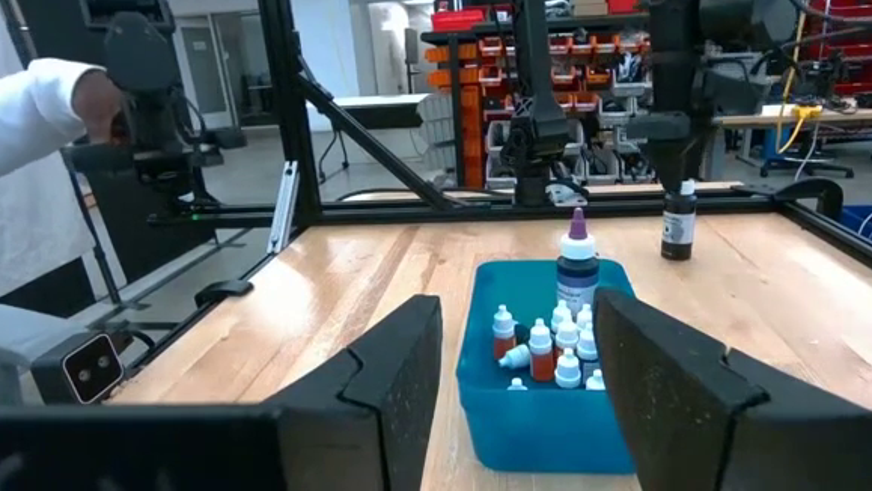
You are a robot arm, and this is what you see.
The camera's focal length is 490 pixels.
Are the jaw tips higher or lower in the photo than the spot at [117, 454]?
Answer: higher
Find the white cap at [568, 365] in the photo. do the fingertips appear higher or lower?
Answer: higher
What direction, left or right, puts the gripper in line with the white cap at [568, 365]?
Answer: right
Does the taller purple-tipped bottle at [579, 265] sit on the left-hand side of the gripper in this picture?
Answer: no
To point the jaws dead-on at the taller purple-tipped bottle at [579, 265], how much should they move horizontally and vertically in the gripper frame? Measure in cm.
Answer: right by 7.2 centimetres, down by 11.5 centimetres
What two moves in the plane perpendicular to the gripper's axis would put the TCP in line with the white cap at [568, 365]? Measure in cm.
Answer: right by 5.6 centimetres, down by 16.7 centimetres
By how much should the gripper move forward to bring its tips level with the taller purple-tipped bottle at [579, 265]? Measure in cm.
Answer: 26.0 centimetres
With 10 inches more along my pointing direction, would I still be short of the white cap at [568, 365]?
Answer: no
